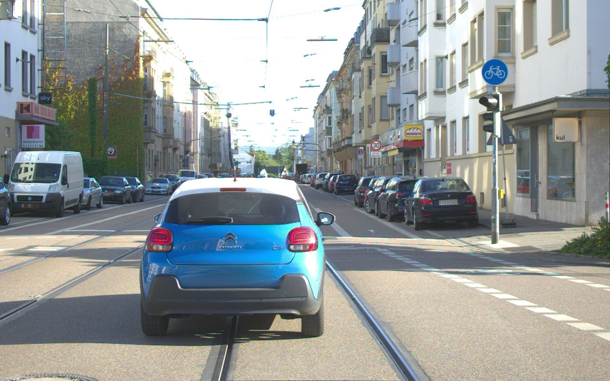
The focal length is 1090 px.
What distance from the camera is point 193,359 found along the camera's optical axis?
9.17 meters

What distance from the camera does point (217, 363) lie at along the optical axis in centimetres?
919

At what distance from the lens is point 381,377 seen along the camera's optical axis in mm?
8321

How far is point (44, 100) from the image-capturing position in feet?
176

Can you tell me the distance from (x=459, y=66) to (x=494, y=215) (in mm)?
14501

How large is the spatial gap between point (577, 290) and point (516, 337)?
15.7 feet

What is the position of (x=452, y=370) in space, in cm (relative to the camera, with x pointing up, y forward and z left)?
(-145, 868, -120)

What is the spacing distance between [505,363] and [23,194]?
106 feet

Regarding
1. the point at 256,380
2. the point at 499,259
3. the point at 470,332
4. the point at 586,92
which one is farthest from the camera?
the point at 586,92

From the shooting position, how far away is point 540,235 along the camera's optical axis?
86.2 ft

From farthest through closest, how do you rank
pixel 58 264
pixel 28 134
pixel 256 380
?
1. pixel 28 134
2. pixel 58 264
3. pixel 256 380

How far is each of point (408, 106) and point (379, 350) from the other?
6368cm

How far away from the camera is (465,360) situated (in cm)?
914

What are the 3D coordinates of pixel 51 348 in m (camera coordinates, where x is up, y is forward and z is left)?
(-1.44, 9.72, 2.24)

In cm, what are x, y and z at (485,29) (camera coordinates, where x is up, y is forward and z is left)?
(565, 3924, -660)

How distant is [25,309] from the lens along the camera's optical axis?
12648 mm

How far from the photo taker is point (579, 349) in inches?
388

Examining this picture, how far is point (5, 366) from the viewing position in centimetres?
881

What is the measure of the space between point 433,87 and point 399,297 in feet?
133

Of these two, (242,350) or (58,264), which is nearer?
(242,350)

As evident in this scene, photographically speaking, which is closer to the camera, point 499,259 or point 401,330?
point 401,330

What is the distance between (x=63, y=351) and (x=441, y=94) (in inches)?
1706

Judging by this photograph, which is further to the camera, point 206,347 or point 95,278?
point 95,278
